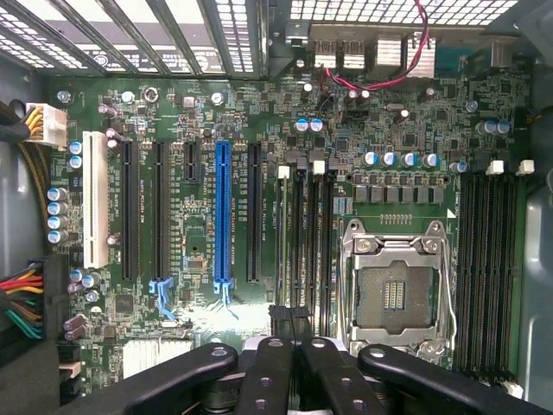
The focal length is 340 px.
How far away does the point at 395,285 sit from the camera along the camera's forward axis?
231 mm

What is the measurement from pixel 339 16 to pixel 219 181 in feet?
0.381

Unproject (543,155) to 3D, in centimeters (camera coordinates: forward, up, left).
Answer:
(22.2, 3.7, -17.6)

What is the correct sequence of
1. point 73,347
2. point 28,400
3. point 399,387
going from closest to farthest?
point 399,387, point 28,400, point 73,347

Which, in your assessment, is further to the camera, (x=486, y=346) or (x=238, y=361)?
(x=486, y=346)

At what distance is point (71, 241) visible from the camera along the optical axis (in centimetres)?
22.6

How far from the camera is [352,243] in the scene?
22.9 centimetres

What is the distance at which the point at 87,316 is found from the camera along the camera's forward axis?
23.0cm

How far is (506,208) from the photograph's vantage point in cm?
22.9

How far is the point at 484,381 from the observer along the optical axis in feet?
0.734

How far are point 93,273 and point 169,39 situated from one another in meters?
0.156

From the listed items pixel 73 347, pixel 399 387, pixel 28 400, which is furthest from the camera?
pixel 73 347

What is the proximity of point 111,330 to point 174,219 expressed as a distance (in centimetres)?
8.8

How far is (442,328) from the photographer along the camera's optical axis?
233mm

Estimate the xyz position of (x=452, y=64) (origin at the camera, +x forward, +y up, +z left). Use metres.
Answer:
(0.222, 0.097, -0.117)

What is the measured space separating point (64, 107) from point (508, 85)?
300mm

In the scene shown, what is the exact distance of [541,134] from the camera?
222mm

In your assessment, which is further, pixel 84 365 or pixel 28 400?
pixel 84 365

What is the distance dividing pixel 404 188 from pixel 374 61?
0.082 meters

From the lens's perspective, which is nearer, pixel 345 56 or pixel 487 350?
pixel 345 56

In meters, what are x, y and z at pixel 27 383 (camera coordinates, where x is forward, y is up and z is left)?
(0.180, -0.092, 0.133)

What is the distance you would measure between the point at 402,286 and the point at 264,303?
9.4 cm

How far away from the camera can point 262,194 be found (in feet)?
0.752
